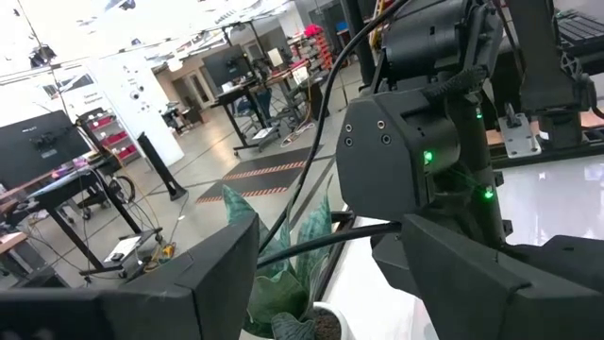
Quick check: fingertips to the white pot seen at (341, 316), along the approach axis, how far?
16.2 centimeters
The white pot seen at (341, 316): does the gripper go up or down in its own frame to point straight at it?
down
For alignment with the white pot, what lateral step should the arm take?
2.9 centimeters to the right
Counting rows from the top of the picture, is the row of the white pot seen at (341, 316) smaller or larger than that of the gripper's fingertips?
larger
